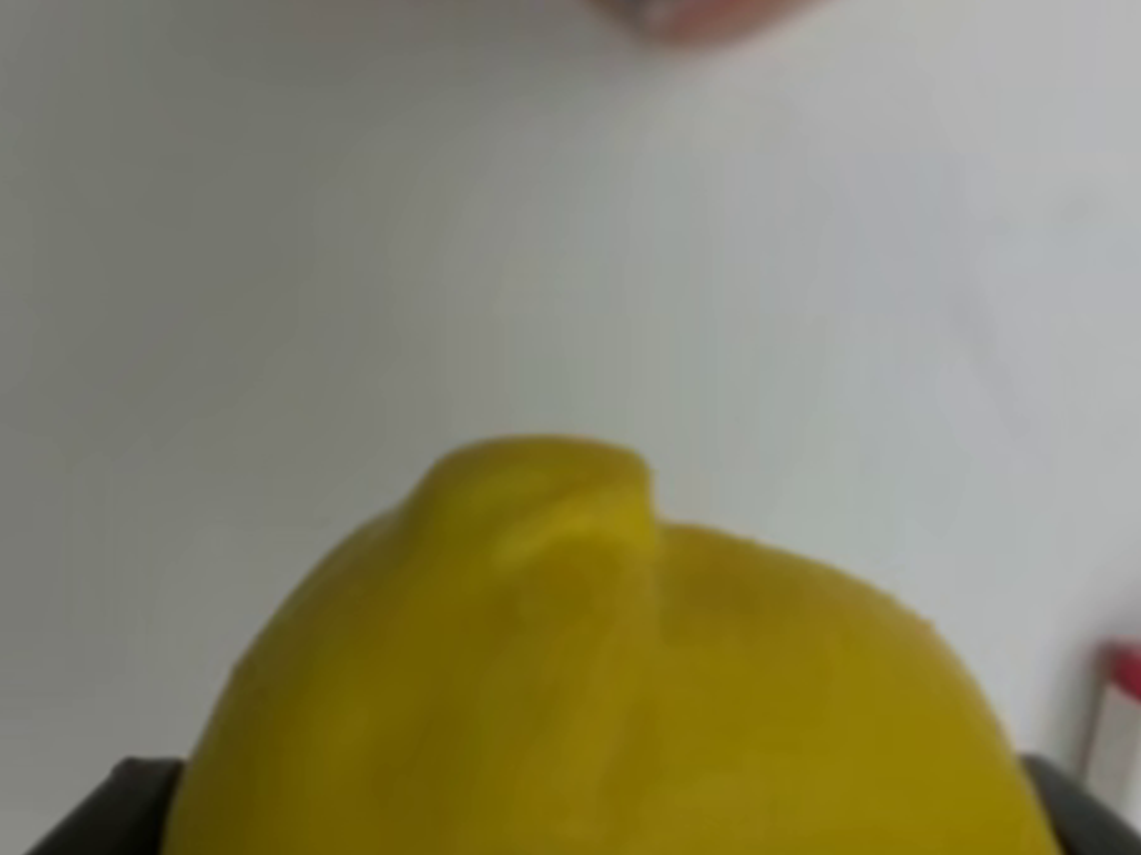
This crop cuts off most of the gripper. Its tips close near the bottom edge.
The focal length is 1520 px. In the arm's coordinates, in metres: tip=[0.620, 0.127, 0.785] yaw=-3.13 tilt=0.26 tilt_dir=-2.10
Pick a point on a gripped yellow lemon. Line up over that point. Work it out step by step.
Gripped yellow lemon: at (560, 765)
Where the gripper would land: (485, 606)
Error right in the picture ≈ -0.008 m (as if seen from straight overhead; perspective puts the point's pixel right of the landing spot)
Error up in the picture ≈ 0.022 m (as if seen from straight overhead; perspective puts the point's pixel below the landing spot)
Picture right, in the arm's axes = (cos(yaw), sin(yaw)) = (cos(-3.13), sin(-3.13)) = (-1.000, -0.012)
Picture up, in the arm's axes = (-sin(yaw), cos(yaw)) = (0.012, -1.000)
Move = error right * picture right + error up * picture up = -0.008 * (-1.000, -0.012) + 0.022 * (0.012, -1.000) = (0.008, -0.022) m
Target = tip + move = (0.620, 0.127) + (0.008, -0.022) = (0.628, 0.105) m
Distance to move = sqrt(0.008^2 + (-0.022)^2) = 0.023 m
Lined up before the move (within 0.02 m)? 0.023 >= 0.02, so no
